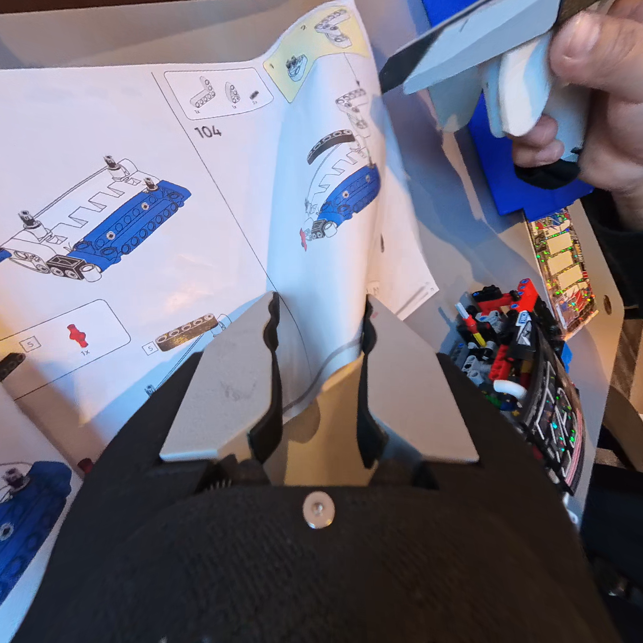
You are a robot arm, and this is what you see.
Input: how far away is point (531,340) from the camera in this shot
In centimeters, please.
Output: 18.2
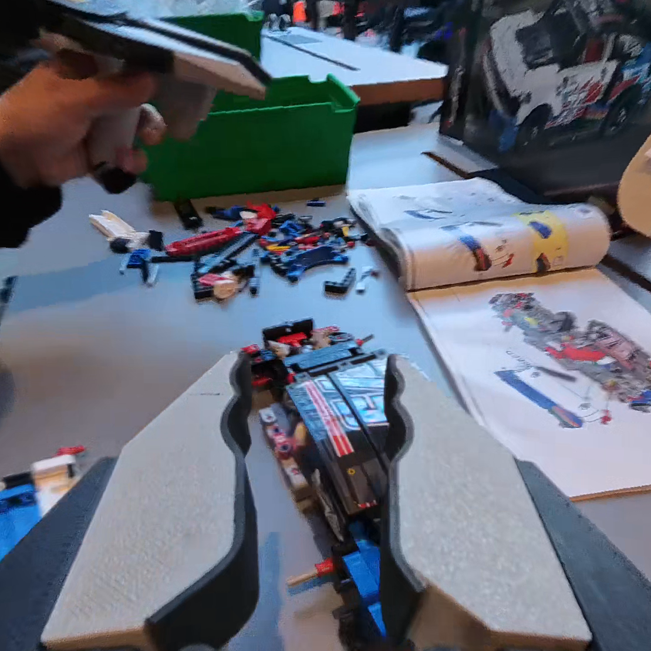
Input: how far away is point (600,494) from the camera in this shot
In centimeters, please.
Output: 26.7
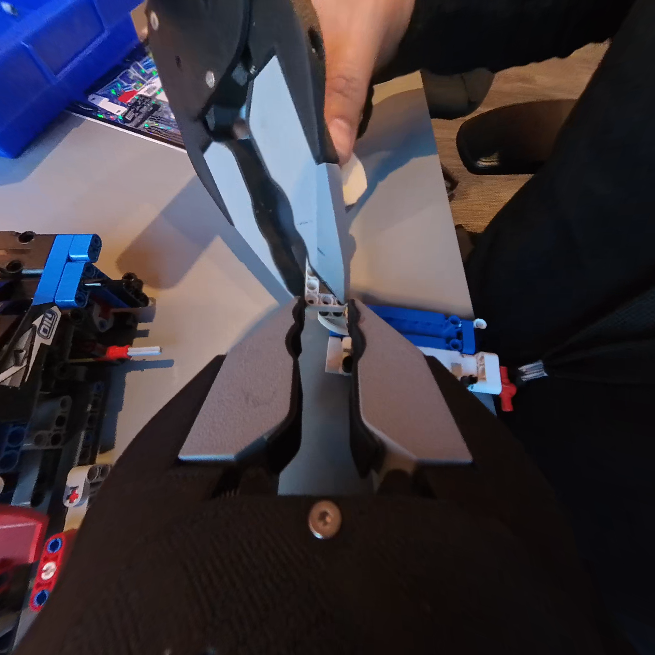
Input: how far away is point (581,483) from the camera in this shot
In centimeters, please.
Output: 12.0
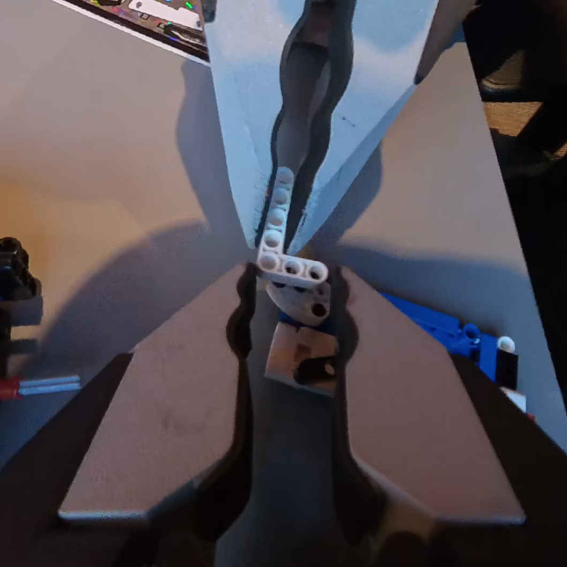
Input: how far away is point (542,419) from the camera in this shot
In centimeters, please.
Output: 17.5
